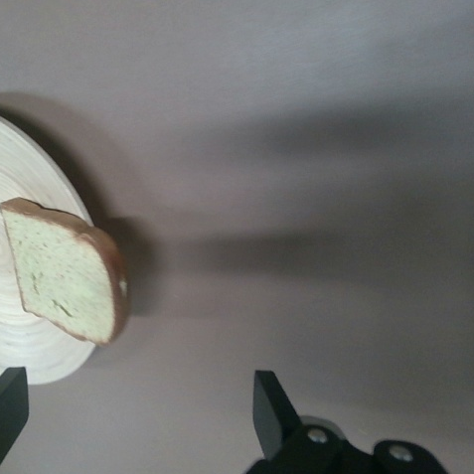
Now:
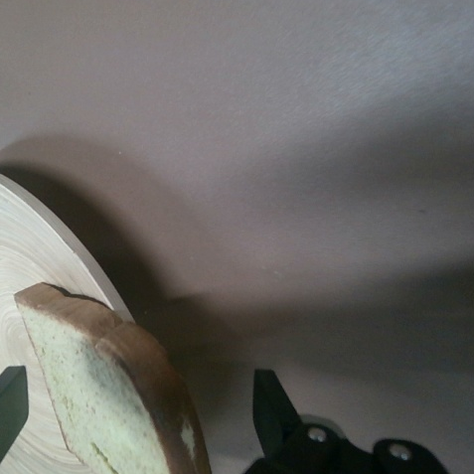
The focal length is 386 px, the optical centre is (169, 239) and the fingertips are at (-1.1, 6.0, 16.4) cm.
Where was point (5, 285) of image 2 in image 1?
out of view
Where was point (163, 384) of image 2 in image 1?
[114, 258]
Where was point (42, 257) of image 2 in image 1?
[25, 180]
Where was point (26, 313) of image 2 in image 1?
[10, 217]
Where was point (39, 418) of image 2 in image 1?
out of view
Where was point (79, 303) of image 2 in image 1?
[58, 214]
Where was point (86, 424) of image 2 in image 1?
[52, 287]
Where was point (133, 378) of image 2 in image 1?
[100, 254]
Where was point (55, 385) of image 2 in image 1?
[25, 265]
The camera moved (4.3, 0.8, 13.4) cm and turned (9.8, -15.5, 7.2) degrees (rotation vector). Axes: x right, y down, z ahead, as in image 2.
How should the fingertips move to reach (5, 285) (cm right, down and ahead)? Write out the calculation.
Same point in image 1: out of view, so can't triangulate
Estimated depth ≈ 28.5 cm
Right of the camera = (x - centre x) * depth / focal length = (5 - 169) * 28.5 / 386 = -12.1 cm
Down from the camera = (y - centre y) * depth / focal length = (285 - 239) * 28.5 / 386 = 3.4 cm
Offset = (right, down, depth) - fingertips = (-12.1, 3.4, 28.5) - (-1.1, 6.0, 16.4) = (-11.0, -2.6, 12.1) cm
Between the fingers? no
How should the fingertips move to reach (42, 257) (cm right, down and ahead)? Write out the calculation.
Same point in image 1: (25, 180)
Lens distortion: small
Corrected for the turn = (25, 180) rotated by (-9.8, 15.5, -7.2) degrees = (134, 259)
Disparity in x = 134 - 42 = 92 px
Pixels from centre = 134 - 169 = -35 px
Depth = (focal length * move right - pixels from centre * move ahead) / disparity = (386 * 4.3 - (-35) * 13.4) / 92 = (1659.8 - (-469)) / 92 = 2128.8 / 92 = 23.1 cm
Right of the camera = (x - centre x) * depth / focal length = (42 - 169) * 23.1 / 386 = -7.6 cm
Down from the camera = (y - centre y) * depth / focal length = (257 - 239) * 23.1 / 386 = 1.1 cm
Offset = (right, down, depth) - fingertips = (-7.6, 1.1, 23.1) - (-1.1, 6.0, 16.4) = (-6.5, -4.9, 6.7) cm
Between the fingers? no
